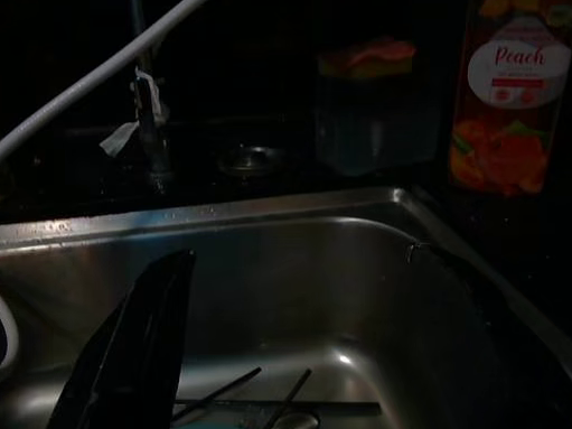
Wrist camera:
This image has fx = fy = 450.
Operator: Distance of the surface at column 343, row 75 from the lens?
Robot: 45.6 cm.
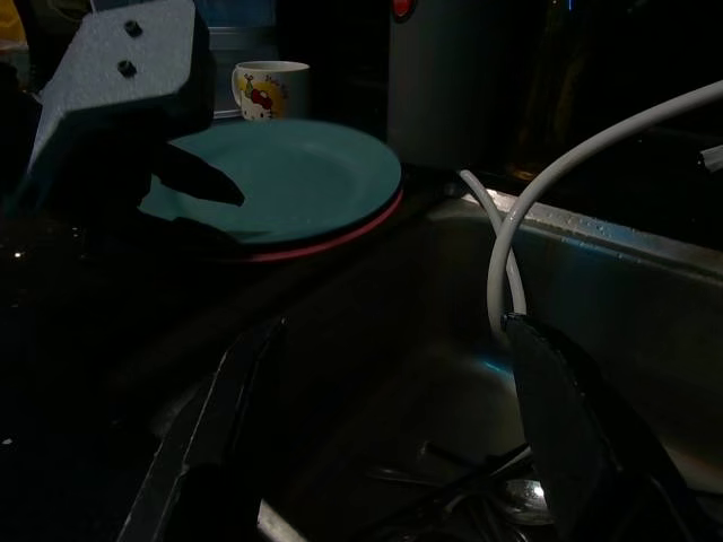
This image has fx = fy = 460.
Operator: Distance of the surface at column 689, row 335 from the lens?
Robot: 39.4 cm.
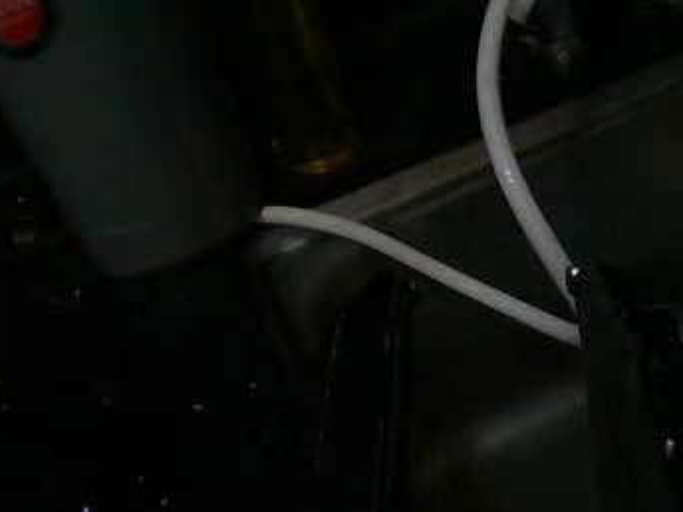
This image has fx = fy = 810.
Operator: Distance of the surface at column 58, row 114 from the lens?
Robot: 42.5 cm.
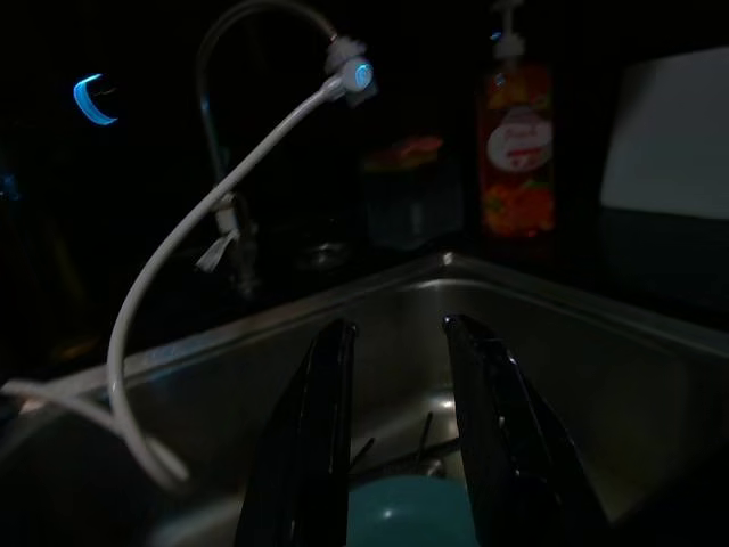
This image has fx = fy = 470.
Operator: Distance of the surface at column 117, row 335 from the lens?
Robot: 34.4 cm.
